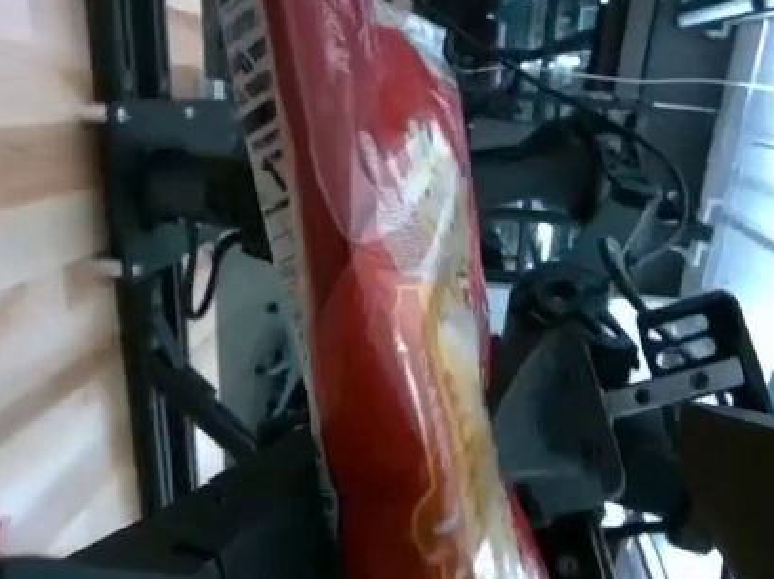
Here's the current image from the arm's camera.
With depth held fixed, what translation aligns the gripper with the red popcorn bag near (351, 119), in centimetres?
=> Left 2.3 cm; up 5.4 cm
